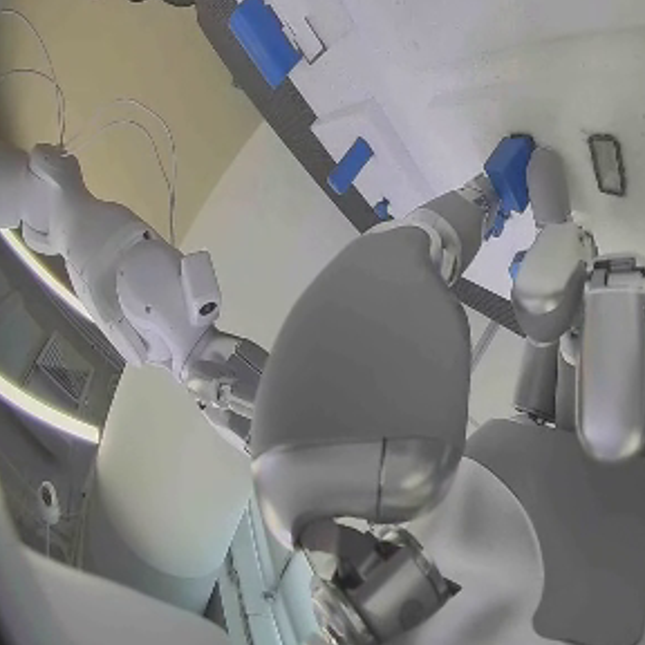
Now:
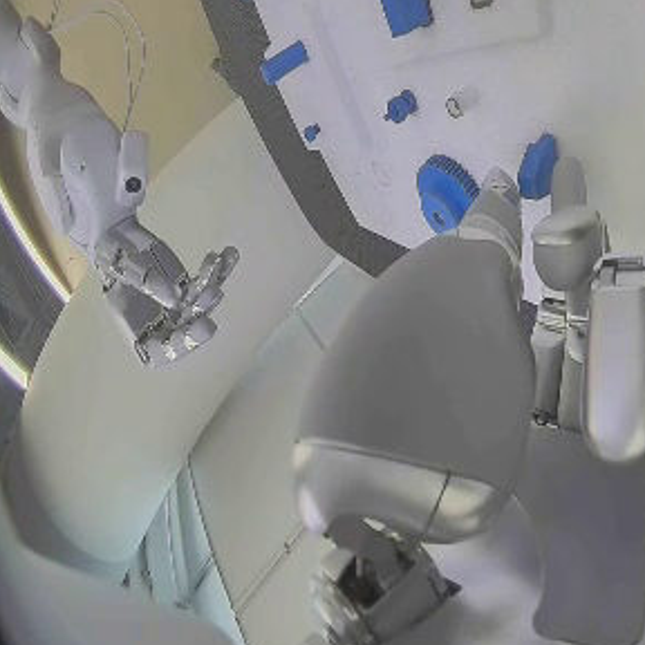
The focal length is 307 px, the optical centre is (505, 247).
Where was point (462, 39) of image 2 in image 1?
[584, 206]
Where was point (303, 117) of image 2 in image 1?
[367, 188]
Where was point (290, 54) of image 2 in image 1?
[353, 156]
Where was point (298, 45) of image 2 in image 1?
[361, 143]
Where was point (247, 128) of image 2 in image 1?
[281, 142]
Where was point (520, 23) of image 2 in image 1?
out of view
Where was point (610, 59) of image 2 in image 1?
out of view
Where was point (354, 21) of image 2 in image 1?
[433, 137]
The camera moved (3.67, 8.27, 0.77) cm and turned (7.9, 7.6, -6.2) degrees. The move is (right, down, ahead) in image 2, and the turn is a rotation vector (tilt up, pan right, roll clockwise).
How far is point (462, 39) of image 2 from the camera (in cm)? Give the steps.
In image 1: (584, 206)
Lens distortion: too large to triangulate
Depth by eye ≈ 12.7 cm
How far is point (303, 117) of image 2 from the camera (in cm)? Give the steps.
In image 1: (367, 188)
Lens distortion: too large to triangulate
Depth by eye ≈ 26.8 cm
